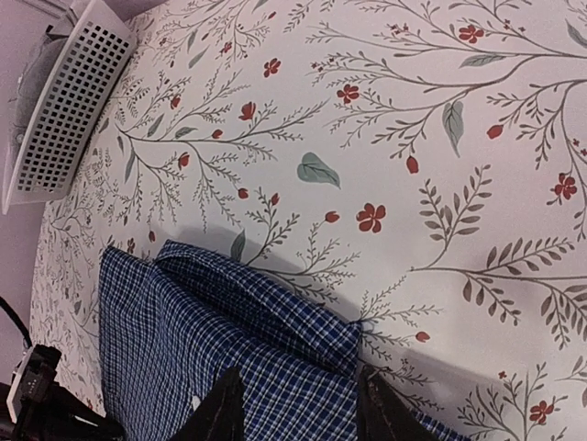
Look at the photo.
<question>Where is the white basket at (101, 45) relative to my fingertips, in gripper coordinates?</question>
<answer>10.0 inches to the left, 6.3 inches up and 12.5 inches forward</answer>
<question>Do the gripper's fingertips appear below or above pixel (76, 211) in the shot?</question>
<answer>below</answer>
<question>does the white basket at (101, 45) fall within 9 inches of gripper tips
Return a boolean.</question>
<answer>false</answer>
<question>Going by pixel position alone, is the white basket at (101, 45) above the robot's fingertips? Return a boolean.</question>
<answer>true</answer>
